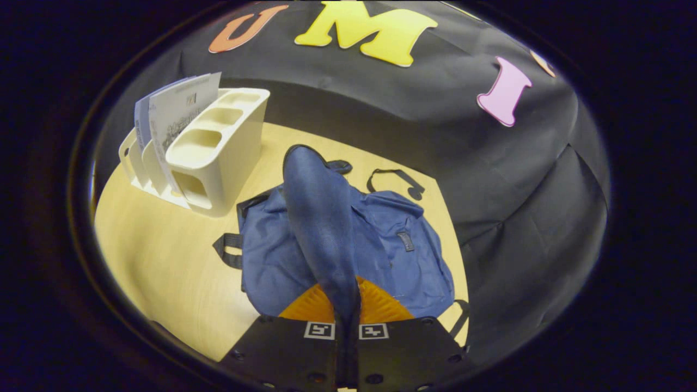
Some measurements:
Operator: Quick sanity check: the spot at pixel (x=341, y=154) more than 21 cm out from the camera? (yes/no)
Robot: Yes.
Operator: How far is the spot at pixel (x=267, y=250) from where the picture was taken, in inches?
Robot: The camera is 9.6 in from the spot at pixel (x=267, y=250).
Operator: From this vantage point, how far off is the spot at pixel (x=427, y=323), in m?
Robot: 0.065 m or so.
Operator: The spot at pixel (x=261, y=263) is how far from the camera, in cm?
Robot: Around 23.1 cm.
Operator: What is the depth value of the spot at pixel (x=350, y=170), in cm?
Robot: 47.9 cm, roughly.
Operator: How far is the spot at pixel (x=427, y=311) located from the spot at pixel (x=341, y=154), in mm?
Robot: The distance is about 512 mm.
